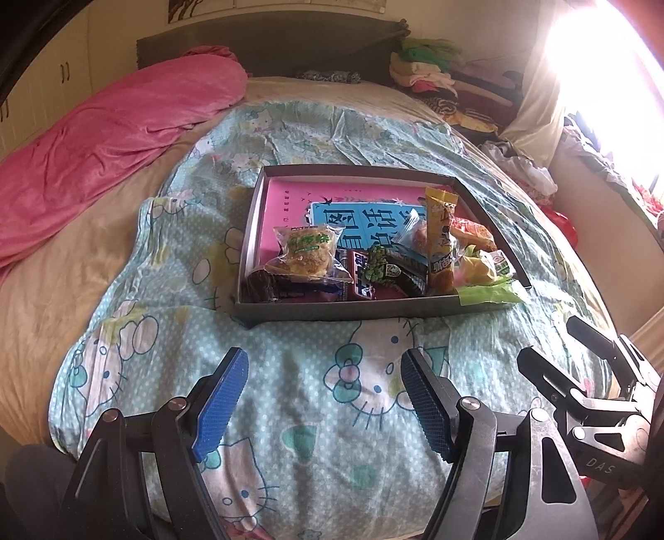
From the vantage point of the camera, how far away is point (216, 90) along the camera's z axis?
60.0 cm

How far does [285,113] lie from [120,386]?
64.0 centimetres

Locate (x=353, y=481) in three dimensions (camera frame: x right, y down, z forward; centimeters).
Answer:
(1.9, 14.2, 14.4)

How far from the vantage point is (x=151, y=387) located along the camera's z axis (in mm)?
158

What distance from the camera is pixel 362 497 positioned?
0.454 ft

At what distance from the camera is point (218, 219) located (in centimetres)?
27.1

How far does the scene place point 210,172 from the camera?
0.370 meters

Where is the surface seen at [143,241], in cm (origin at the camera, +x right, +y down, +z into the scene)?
(-22.5, -5.3, 25.2)

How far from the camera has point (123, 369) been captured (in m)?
0.161

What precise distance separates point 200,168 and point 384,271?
37.4cm

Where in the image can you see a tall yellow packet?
[440,241]

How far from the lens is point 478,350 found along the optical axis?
0.218m

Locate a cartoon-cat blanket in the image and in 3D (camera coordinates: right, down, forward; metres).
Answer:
(332,416), at (0.004, 0.096, 0.170)

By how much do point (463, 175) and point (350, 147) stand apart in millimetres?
250

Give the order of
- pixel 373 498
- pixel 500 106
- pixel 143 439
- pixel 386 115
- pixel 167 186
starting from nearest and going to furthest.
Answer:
1. pixel 143 439
2. pixel 373 498
3. pixel 167 186
4. pixel 386 115
5. pixel 500 106

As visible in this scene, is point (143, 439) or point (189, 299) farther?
point (189, 299)

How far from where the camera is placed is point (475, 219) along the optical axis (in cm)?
31.6

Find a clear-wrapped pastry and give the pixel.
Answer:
(305, 254)

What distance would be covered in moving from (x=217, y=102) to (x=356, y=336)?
2.752 feet

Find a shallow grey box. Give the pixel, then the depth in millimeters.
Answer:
(332, 310), 199 millimeters

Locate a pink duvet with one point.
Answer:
[104, 137]

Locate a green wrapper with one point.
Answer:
(490, 295)

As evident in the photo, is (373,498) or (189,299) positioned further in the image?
(189,299)
